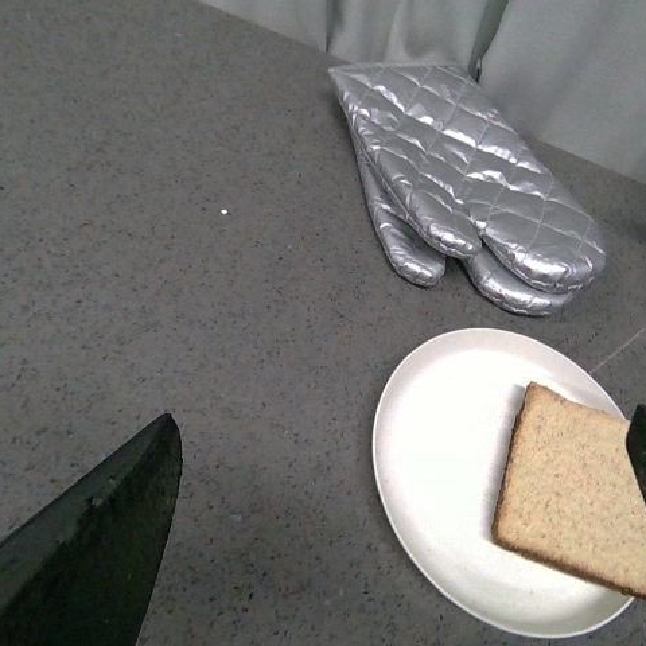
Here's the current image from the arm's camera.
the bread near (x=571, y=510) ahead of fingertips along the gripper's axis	5.5 inches
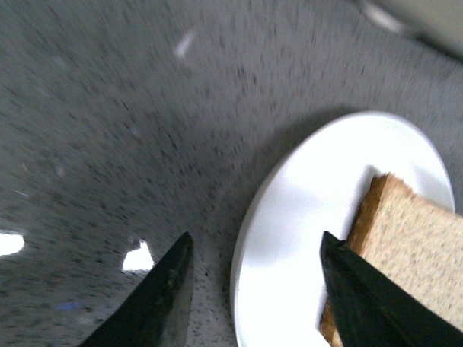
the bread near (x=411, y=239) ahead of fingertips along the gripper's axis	2.5 inches
